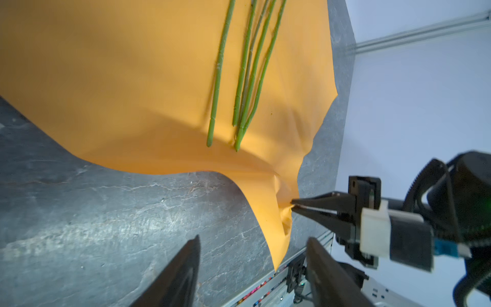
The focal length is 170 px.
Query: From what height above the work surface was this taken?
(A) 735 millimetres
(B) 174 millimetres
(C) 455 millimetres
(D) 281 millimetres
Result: (B) 174 millimetres
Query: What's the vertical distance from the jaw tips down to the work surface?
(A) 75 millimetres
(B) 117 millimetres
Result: (B) 117 millimetres
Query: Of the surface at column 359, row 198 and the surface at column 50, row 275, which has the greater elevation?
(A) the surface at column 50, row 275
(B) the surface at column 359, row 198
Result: (B) the surface at column 359, row 198
